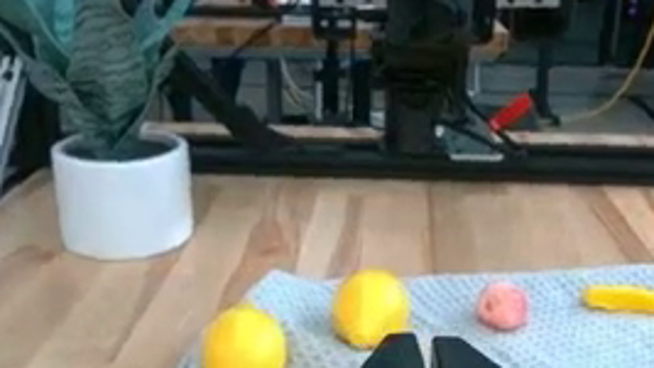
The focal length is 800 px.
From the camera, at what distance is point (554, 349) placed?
1.484ft

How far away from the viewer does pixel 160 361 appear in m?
0.454

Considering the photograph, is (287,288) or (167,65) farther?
(167,65)

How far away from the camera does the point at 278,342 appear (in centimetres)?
40.9

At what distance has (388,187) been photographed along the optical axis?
739 millimetres

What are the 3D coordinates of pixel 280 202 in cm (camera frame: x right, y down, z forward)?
(-4.0, 1.7, 70.2)

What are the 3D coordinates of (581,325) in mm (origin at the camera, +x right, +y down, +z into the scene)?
(157, 87, 480)

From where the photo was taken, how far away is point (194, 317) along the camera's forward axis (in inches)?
19.76

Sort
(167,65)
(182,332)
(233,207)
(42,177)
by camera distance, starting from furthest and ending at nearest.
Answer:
(42,177) > (233,207) > (167,65) > (182,332)

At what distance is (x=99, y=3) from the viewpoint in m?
0.524

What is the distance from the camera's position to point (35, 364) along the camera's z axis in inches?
17.77

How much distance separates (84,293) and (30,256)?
0.082 m

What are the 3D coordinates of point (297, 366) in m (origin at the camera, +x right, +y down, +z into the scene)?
(-0.015, 0.097, 0.422)

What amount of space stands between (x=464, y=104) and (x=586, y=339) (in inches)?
13.52

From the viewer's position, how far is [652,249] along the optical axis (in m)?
0.604

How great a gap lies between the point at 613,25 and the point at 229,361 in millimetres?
4694

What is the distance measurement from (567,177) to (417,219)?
0.178m

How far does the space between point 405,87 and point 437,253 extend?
20.4cm

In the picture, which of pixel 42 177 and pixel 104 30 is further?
pixel 42 177

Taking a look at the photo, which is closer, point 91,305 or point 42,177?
point 91,305

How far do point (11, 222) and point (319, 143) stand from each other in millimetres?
298

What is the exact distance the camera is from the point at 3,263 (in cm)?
57.9

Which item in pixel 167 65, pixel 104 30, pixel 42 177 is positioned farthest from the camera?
pixel 42 177
